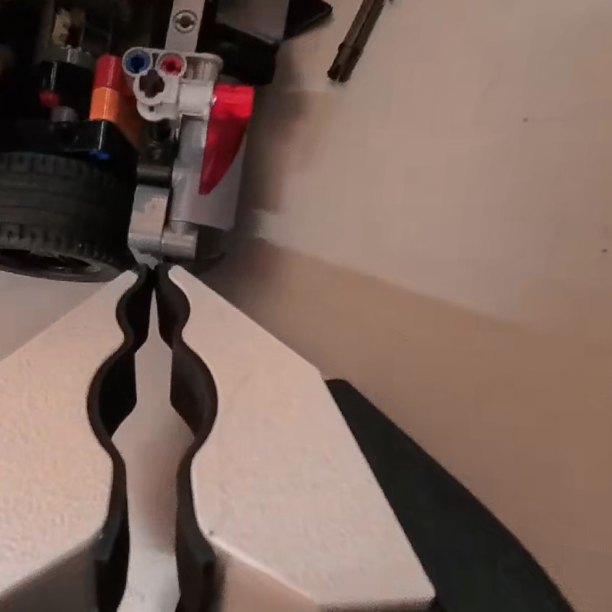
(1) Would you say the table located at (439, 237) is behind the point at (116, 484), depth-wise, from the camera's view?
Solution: Yes.
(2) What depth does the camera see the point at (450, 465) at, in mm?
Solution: 151
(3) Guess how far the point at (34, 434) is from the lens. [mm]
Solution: 77
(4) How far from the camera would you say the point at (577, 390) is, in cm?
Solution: 15.2
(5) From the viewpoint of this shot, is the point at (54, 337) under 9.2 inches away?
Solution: Yes.
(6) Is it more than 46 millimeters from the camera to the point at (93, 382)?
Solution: Yes.
